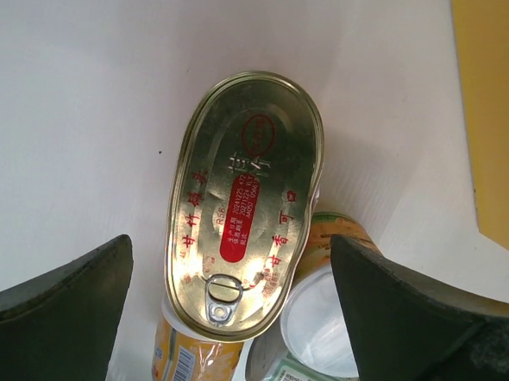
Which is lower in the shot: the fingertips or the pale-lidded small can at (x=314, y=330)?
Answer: In the shot, the pale-lidded small can at (x=314, y=330) appears lower than the fingertips.
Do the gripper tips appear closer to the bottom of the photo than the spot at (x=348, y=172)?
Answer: Yes.
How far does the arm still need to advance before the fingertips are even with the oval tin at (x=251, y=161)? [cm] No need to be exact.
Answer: The oval tin at (x=251, y=161): 4cm.
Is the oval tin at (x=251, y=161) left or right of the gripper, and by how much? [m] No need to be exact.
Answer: That's 0.01m to the right.
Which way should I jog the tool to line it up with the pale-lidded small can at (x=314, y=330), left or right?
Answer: From what I can see, right.
